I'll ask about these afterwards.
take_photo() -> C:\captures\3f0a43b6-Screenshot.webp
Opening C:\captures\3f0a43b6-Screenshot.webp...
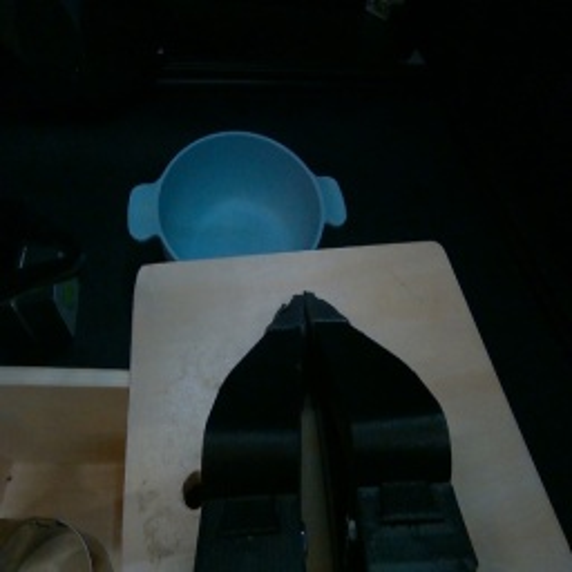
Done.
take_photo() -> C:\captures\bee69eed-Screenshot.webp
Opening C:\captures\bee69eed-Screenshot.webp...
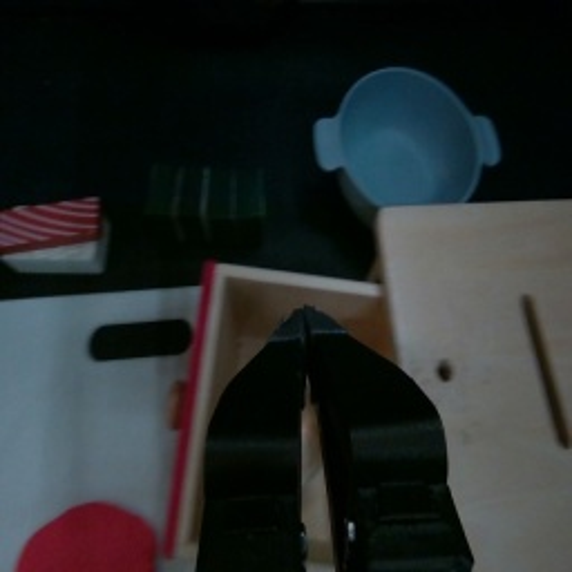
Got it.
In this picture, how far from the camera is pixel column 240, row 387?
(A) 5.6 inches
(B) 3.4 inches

B

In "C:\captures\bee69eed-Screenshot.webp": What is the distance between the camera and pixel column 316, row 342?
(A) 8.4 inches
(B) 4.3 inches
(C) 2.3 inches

B

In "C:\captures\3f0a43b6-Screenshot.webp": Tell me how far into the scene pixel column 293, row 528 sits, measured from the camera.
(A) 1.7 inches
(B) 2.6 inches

B

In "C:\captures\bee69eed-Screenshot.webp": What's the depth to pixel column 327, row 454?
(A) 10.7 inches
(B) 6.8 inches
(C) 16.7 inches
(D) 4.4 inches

D

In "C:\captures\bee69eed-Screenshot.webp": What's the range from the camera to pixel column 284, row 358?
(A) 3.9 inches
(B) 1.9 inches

A

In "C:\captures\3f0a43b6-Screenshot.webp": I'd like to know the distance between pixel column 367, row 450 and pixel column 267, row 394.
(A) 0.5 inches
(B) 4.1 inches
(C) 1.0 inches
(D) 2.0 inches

C

